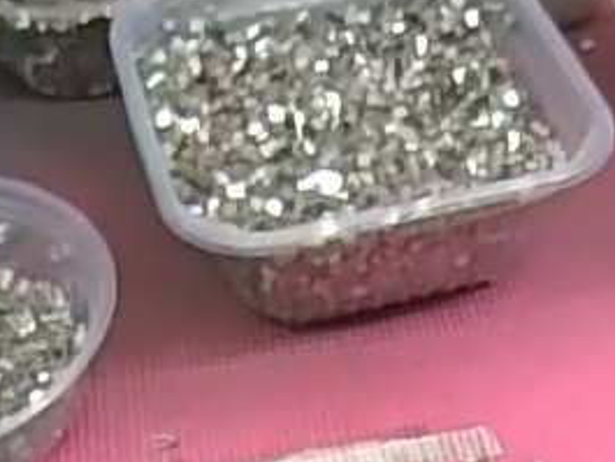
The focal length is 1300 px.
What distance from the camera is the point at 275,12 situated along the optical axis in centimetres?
58.0

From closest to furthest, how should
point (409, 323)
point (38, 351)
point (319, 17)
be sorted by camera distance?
point (38, 351) → point (409, 323) → point (319, 17)

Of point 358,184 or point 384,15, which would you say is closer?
point 358,184

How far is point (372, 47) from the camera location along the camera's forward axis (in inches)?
22.61

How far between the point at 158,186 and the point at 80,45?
16.0 centimetres

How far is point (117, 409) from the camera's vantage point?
491 millimetres

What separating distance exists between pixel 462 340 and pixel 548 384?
0.129 ft

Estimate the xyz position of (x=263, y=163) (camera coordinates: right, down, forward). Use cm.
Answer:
(-1.8, -2.7, 52.8)

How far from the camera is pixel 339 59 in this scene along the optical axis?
1.869ft

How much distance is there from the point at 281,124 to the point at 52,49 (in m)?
0.130

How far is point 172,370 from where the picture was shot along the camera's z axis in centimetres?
50.8

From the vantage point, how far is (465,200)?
0.471 meters

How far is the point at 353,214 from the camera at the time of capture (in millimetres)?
471

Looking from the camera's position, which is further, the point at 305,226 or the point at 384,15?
the point at 384,15

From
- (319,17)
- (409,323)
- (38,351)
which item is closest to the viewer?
(38,351)

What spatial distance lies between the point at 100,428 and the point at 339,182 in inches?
5.10

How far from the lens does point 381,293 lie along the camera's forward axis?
1.648 ft

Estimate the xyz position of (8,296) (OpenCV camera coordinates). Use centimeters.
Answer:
(-11.6, 2.5, 51.1)

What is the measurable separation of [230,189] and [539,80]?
133 mm

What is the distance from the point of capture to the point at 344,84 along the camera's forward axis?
0.563 m

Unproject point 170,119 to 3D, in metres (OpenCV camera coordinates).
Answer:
(-0.054, -0.044, 0.523)

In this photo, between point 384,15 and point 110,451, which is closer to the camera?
point 110,451

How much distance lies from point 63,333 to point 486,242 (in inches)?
6.33
